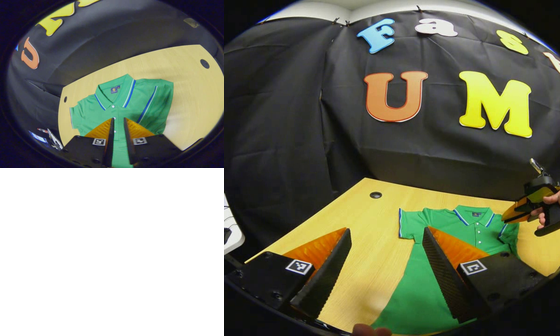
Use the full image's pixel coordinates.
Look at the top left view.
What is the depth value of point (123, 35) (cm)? 21.3 cm
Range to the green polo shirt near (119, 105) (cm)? 23.7 cm
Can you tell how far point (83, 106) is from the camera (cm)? 32.7 cm
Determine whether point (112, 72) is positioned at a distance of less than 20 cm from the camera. Nope
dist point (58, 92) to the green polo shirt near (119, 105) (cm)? 79.4 cm
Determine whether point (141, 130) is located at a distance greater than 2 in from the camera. Yep
